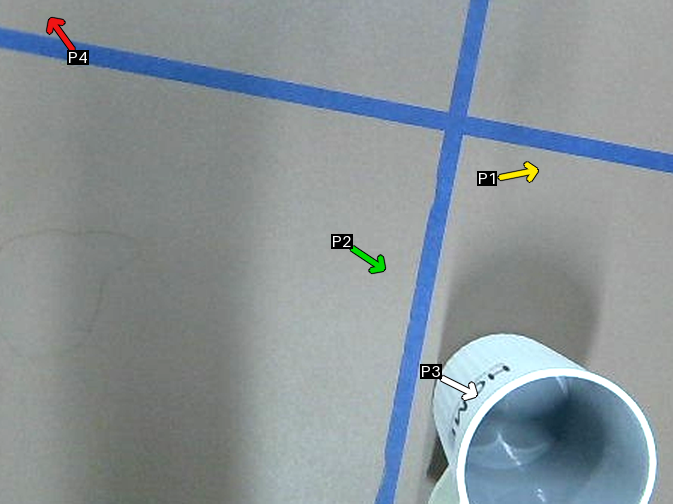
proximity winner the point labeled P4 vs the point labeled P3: The point labeled P3
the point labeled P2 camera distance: 36.7 cm
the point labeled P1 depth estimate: 36.3 cm
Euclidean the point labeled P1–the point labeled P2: 9.7 cm
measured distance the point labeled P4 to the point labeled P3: 27.6 cm
